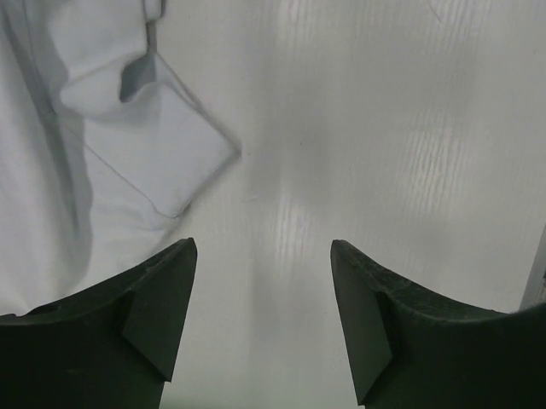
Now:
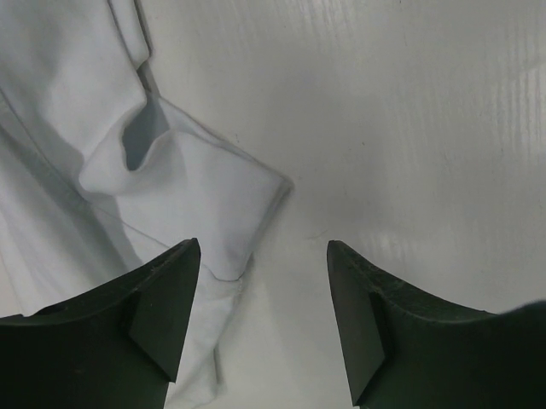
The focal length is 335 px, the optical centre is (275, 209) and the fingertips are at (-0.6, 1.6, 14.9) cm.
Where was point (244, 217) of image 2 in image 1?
[196, 169]
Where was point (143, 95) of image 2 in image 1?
[145, 46]
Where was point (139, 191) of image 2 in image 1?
[109, 121]
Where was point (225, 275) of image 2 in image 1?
[165, 211]
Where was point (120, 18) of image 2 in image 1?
out of view
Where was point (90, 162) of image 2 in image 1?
[79, 81]
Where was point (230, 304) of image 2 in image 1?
[160, 237]
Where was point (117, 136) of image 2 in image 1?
[117, 70]
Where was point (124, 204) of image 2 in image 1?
[91, 128]
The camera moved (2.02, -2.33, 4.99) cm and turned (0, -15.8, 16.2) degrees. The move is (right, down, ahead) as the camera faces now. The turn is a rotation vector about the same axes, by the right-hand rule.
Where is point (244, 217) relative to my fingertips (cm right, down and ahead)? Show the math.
In image 1: (196, 169)
Lens distortion: small
Without the rotation = (196, 169) rotated by (0, 15.8, -16.2) degrees = (281, 180)
Shift in x = 281 - 244 = 37 px
Pixels from centre = 281 - 275 = 6 px
Depth = (focal length · move right - pixels from centre · move ahead) / shift = (335 · 2.02 - 6 · 4.99) / 37 = (676.7 - 29.94) / 37 = 646.76 / 37 = 17.5 cm
Right of the camera = (x - centre x) · depth / focal length = (244 - 275) · 17.5 / 335 = -1.6 cm
Down from the camera = (y - centre y) · depth / focal length = (217 - 209) · 17.5 / 335 = 0.4 cm
Offset = (right, down, depth) - fingertips = (-1.6, 0.4, 17.5) - (-0.6, 1.6, 14.9) = (-1.0, -1.2, 2.6) cm
Would closing now pinch that exact spot? no
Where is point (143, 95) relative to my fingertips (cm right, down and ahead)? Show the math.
In image 1: (145, 46)
Lens distortion: small
Without the rotation = (145, 46) rotated by (0, 15.8, -16.2) degrees = (206, 86)
Shift in x = 206 - 143 = 63 px
Pixels from centre = 206 - 275 = -69 px
Depth = (focal length · move right - pixels from centre · move ahead) / shift = (335 · 2.02 - (-69) · 4.99) / 63 = (676.7 - (-344.31)) / 63 = 1021.01 / 63 = 16.2 cm
Right of the camera = (x - centre x) · depth / focal length = (143 - 275) · 16.2 / 335 = -6.4 cm
Down from the camera = (y - centre y) · depth / focal length = (95 - 209) · 16.2 / 335 = -5.5 cm
Offset = (right, down, depth) - fingertips = (-6.4, -5.5, 16.2) - (-0.6, 1.6, 14.9) = (-5.8, -7.1, 1.3) cm
Would closing now pinch that exact spot? no
